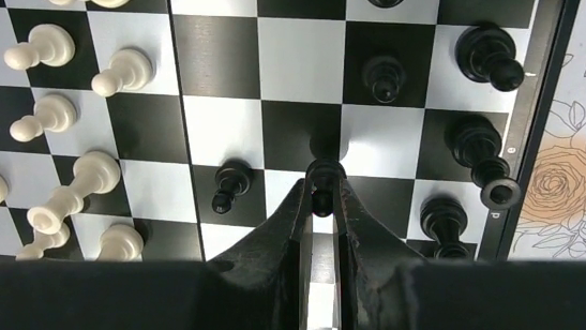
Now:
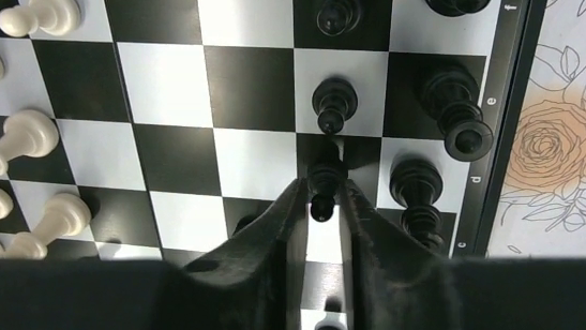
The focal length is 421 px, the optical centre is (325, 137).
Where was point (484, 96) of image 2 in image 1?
[506, 146]
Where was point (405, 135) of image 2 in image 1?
[436, 178]
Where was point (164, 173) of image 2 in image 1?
[215, 208]
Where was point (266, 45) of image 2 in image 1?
[317, 101]
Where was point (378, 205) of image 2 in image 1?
[409, 235]
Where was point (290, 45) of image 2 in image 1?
[339, 101]
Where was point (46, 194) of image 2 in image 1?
[103, 225]
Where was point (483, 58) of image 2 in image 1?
[506, 114]
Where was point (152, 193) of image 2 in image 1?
[203, 225]
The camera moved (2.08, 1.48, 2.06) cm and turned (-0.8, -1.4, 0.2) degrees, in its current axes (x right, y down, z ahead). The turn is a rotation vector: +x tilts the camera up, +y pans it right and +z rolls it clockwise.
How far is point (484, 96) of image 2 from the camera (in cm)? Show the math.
In image 1: (506, 146)
Lens distortion: small
Without the rotation = (506, 146) rotated by (0.8, 1.4, -0.2) degrees = (518, 140)
Shift in y = 140 - 96 = 44 px
Pixels from centre = 140 - 137 = 3 px
Depth = (focal length * move down - pixels from centre * move ahead) / shift = (421 * 1.48 - 3 * 2.06) / 44 = (623.08 - 6.18) / 44 = 616.9 / 44 = 14.0 cm
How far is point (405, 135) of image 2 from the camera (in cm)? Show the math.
In image 1: (436, 178)
Lens distortion: small
Without the rotation = (436, 178) rotated by (0.8, 1.4, -0.2) degrees = (447, 172)
Shift in x = 447 - 405 = 42 px
Pixels from centre = 447 - 325 = 122 px
Depth = (focal length * move right - pixels from centre * move ahead) / shift = (421 * 2.08 - 122 * 2.06) / 42 = (875.68 - 251.32) / 42 = 624.36 / 42 = 14.9 cm
